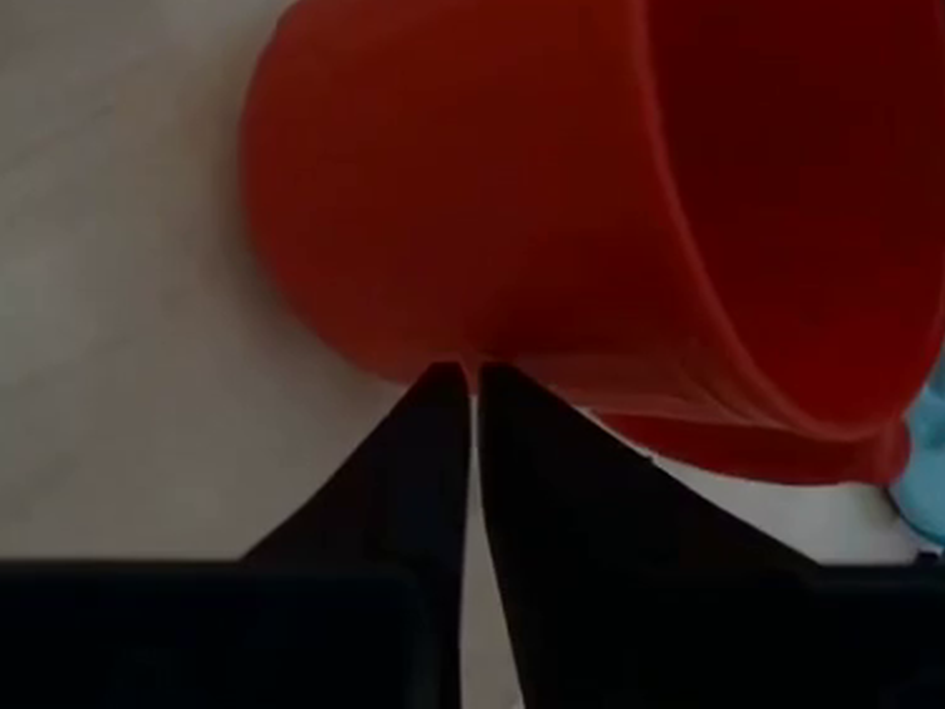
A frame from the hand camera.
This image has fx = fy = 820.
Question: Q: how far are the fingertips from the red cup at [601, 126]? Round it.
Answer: Roughly 4 centimetres.

